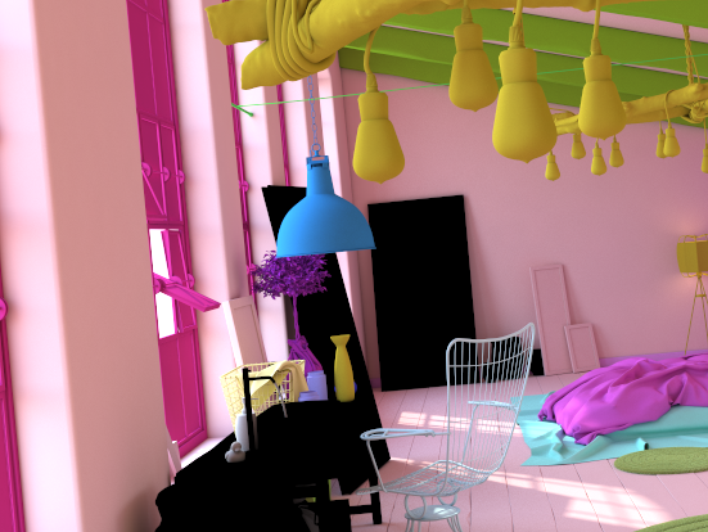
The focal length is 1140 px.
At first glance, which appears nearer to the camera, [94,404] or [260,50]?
[260,50]

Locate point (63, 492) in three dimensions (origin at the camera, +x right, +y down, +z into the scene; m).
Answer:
(-0.98, 0.77, 3.96)

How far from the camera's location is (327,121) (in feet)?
41.4

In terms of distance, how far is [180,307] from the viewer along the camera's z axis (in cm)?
619

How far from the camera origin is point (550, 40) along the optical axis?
9731 millimetres

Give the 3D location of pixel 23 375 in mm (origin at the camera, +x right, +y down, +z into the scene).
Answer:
(-1116, 371, 3966)

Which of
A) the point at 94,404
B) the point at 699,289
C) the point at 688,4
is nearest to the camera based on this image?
the point at 94,404

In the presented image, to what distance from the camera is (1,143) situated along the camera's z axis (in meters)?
3.95

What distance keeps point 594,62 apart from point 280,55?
0.65 m

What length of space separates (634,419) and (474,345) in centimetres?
447

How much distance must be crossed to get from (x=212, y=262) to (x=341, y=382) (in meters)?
1.01

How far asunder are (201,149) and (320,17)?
4404 mm

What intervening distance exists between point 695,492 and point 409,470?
235 cm

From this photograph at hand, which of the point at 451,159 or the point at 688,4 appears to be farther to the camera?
the point at 451,159

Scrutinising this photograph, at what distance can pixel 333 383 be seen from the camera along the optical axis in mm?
8275

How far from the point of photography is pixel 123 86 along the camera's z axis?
15.9 feet

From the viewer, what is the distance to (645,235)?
13.3 metres

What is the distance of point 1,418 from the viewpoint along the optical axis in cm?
391

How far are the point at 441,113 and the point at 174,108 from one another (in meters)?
7.40

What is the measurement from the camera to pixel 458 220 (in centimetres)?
1344

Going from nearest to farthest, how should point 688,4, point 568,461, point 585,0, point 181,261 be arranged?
point 585,0, point 181,261, point 688,4, point 568,461

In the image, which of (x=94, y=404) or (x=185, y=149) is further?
(x=185, y=149)

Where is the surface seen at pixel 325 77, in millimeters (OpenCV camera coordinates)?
(-307, -2079, 12592)
